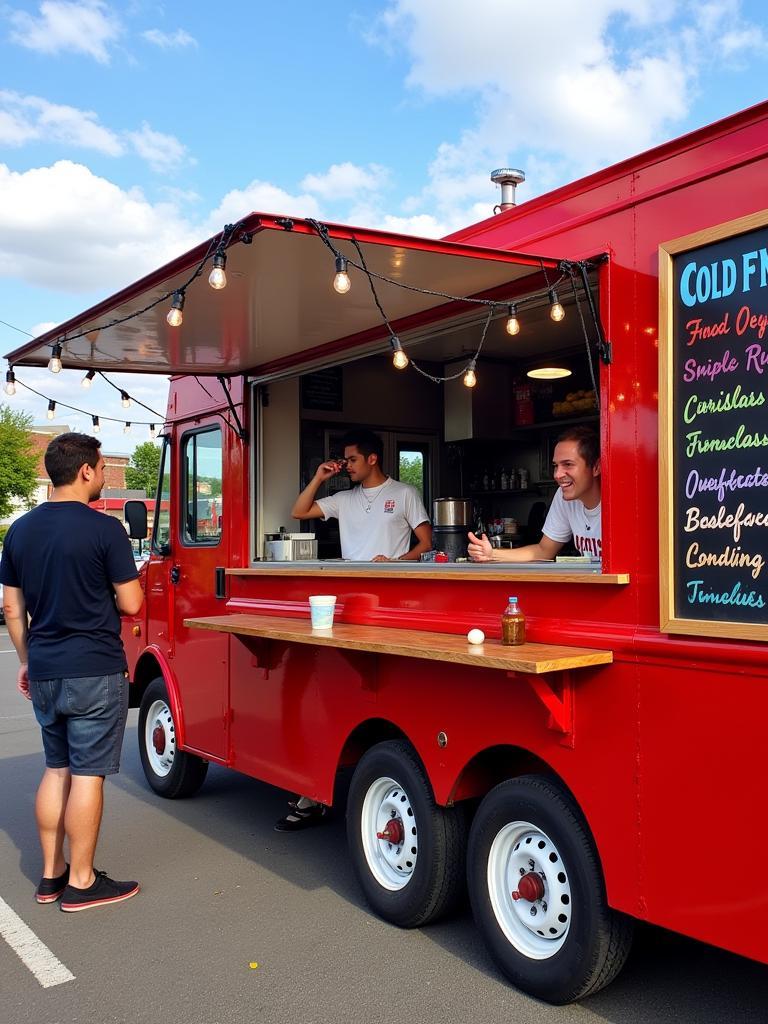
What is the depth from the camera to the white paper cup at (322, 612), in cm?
425.8
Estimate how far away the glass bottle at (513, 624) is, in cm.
333.4
